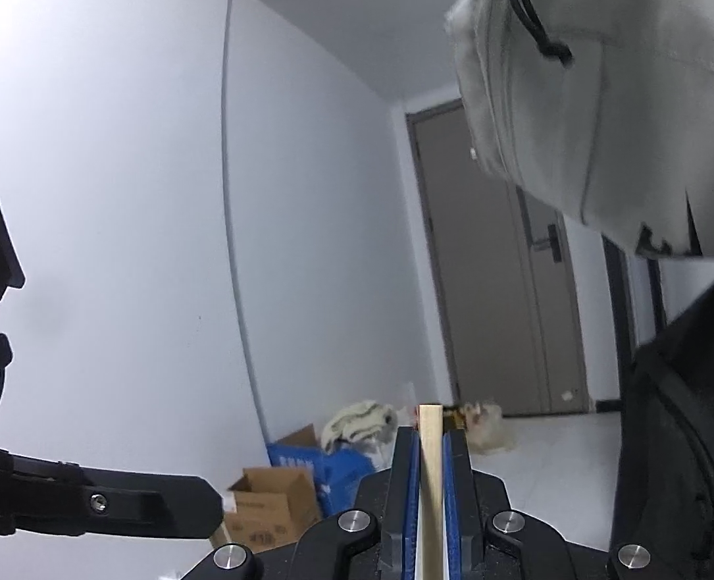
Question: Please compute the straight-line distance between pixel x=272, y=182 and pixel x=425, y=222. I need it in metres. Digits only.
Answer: 1.16

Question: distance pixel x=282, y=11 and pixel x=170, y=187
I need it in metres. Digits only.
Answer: 1.29

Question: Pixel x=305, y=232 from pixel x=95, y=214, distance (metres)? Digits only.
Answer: 0.91

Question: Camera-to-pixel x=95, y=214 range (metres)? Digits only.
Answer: 0.97

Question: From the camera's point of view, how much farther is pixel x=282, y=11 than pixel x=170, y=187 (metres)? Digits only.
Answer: 0.57

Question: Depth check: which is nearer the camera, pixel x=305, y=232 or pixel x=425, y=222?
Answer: pixel x=305, y=232

